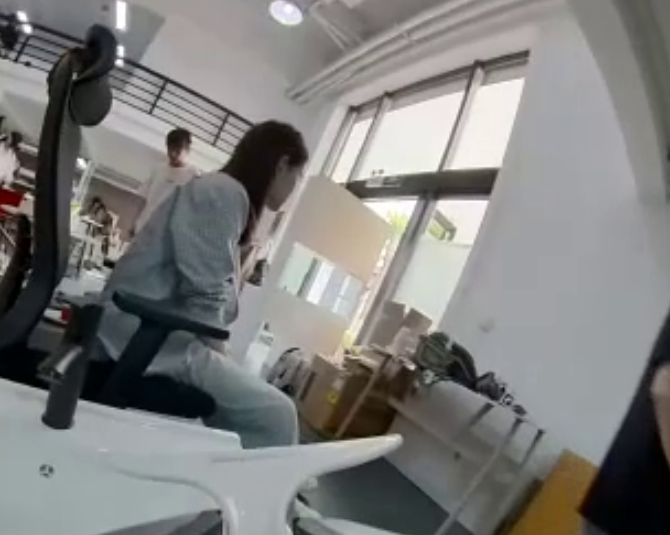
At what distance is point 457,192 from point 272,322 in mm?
2363

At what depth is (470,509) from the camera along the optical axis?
1.733 m

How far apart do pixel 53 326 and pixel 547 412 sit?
2.517m

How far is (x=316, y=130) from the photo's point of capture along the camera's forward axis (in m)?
6.224

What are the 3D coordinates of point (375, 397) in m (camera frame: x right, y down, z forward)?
(0.332, 0.948, 2.385)

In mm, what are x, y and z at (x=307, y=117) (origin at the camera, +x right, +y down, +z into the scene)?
(-443, -2912, 6516)

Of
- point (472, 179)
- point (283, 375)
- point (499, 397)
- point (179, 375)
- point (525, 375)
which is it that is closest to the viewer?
point (179, 375)

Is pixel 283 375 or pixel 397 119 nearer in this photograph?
pixel 283 375

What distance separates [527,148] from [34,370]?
351.5cm

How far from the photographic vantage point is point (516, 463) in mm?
1626

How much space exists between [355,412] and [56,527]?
2276 millimetres

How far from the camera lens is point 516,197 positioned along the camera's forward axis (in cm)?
278.1

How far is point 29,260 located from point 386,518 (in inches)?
75.10

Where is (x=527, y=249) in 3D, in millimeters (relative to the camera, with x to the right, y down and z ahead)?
(1462, -182, 2531)

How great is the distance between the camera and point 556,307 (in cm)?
219.0

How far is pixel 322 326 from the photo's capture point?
10.958 ft

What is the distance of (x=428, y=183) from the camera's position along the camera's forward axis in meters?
3.963

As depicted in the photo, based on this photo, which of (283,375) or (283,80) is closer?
(283,375)

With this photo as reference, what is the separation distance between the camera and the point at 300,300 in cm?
316.7

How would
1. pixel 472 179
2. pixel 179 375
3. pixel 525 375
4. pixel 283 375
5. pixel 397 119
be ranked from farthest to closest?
pixel 397 119, pixel 472 179, pixel 283 375, pixel 525 375, pixel 179 375

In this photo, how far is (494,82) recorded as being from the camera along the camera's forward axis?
3943 millimetres

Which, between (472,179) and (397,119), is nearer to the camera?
(472,179)

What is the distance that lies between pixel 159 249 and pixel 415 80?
546.6 cm
